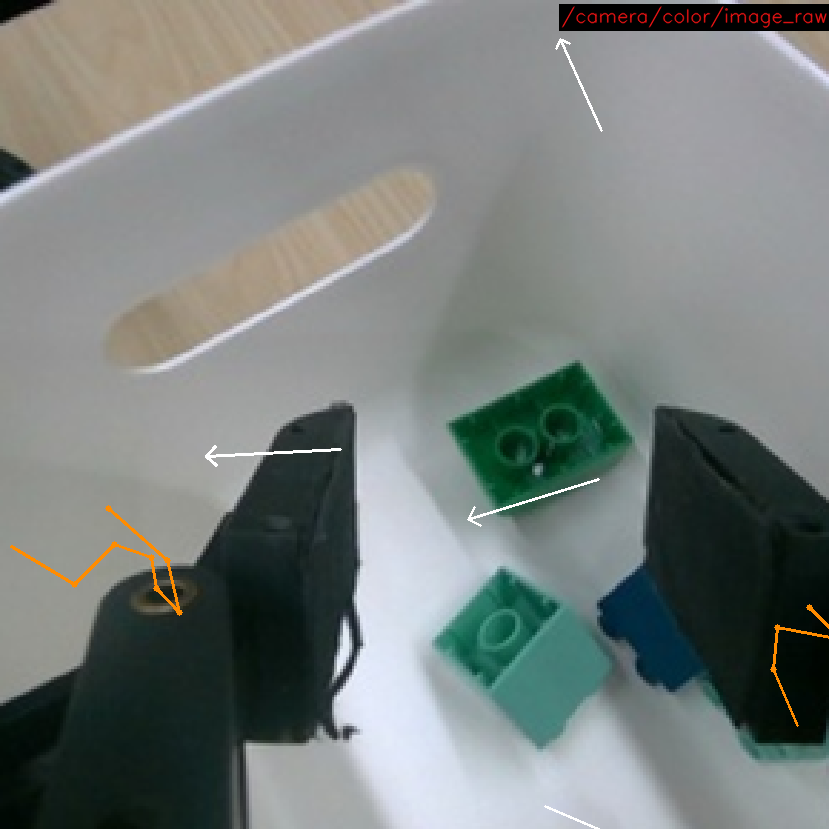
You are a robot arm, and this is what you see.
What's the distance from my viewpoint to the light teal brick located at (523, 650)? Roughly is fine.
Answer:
Maybe 8 inches.
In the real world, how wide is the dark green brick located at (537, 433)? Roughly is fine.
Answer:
roughly 2 inches
